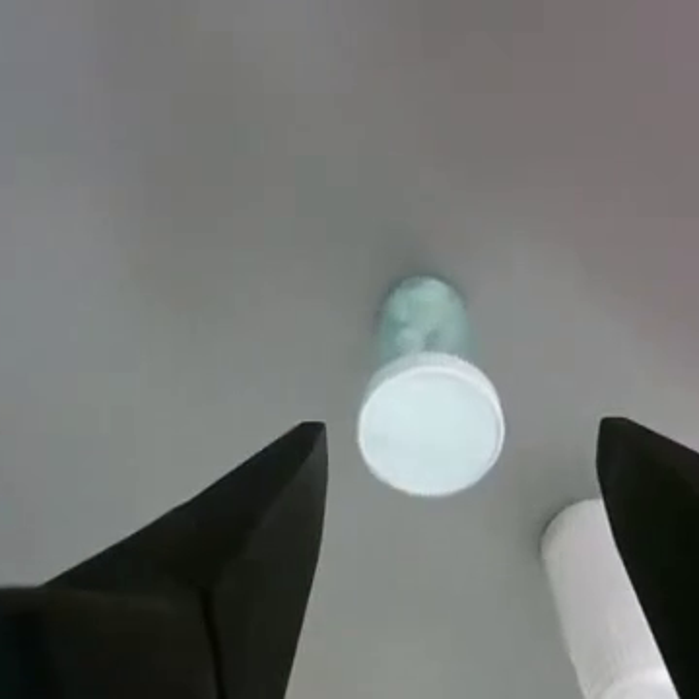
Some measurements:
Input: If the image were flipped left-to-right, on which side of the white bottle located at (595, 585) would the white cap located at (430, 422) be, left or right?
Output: Right
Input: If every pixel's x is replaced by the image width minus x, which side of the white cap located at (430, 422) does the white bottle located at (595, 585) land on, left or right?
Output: Left
